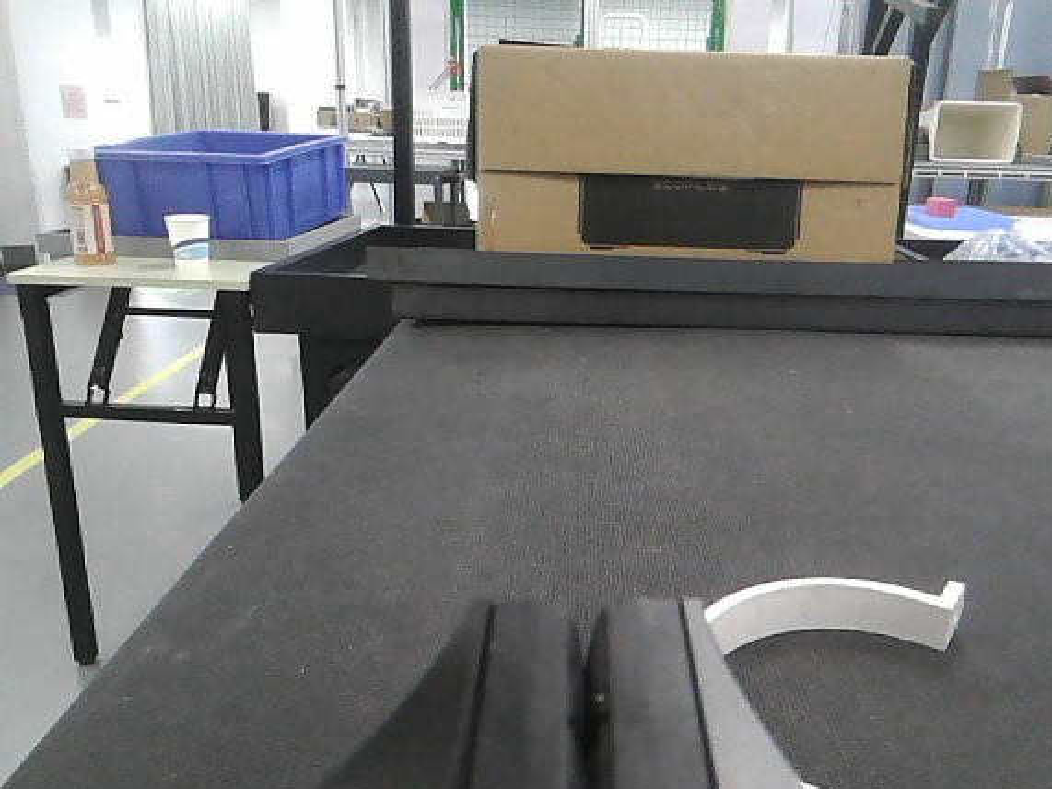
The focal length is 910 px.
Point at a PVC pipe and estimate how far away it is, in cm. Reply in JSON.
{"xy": [831, 607], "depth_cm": 42.4}
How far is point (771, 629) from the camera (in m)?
0.419
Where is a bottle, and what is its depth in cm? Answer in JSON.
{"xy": [83, 205], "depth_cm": 142.1}
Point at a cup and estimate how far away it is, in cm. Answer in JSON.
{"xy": [187, 236], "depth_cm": 142.6}
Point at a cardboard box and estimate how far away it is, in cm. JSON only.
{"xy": [691, 152], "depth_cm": 95.5}
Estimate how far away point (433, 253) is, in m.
0.966
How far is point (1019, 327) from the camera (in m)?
0.982
